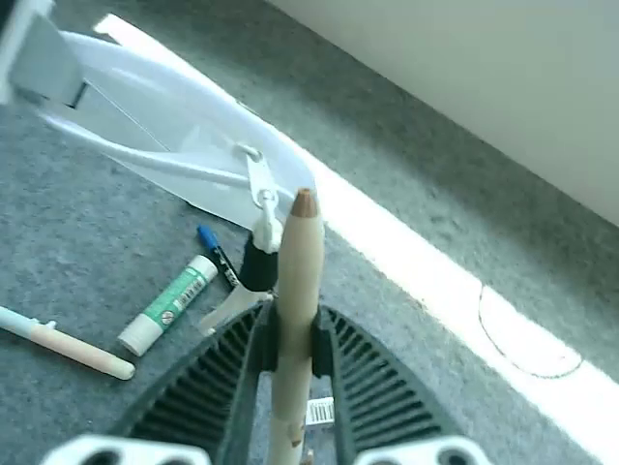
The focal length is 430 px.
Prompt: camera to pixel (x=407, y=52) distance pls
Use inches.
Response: about 19.8in

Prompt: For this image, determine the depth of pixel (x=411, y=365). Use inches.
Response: about 12.8in

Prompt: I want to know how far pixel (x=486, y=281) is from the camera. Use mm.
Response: about 385mm

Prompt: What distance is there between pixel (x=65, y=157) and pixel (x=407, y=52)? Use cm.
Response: about 37.1cm

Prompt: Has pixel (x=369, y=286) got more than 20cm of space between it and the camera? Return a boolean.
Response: true

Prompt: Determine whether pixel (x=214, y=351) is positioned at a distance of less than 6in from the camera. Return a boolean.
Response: true

